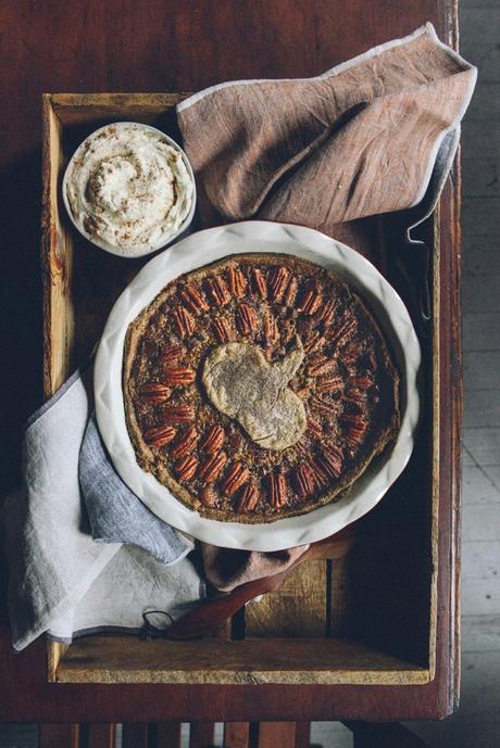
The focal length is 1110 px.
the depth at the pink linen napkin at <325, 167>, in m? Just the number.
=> 0.933
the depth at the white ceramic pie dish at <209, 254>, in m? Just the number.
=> 0.958
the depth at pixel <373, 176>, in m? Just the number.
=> 0.944
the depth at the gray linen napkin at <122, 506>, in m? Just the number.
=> 0.941
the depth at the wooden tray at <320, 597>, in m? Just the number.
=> 1.020
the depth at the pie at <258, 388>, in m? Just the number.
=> 0.968
